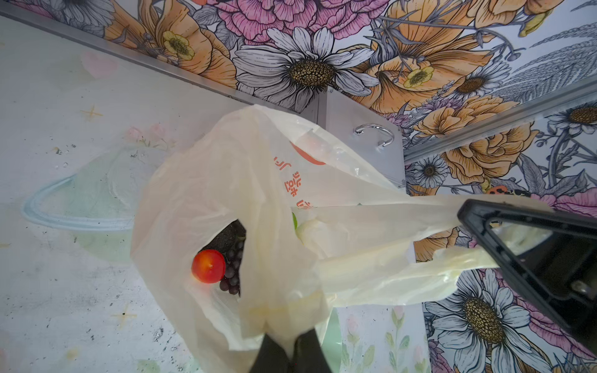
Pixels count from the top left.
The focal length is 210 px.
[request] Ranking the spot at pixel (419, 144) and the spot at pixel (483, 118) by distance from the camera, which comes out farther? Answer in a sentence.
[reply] When the spot at pixel (419, 144) and the spot at pixel (483, 118) are compared by camera distance, the farther is the spot at pixel (419, 144).
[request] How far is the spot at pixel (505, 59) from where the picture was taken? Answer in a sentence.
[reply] The depth at the spot at pixel (505, 59) is 0.450 meters.
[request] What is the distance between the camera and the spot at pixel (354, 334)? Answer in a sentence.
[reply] The spot at pixel (354, 334) appears at a camera distance of 0.527 meters.
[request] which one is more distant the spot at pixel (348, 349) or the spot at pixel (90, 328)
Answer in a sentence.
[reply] Between the spot at pixel (90, 328) and the spot at pixel (348, 349), the one that lies farther from the camera is the spot at pixel (348, 349).
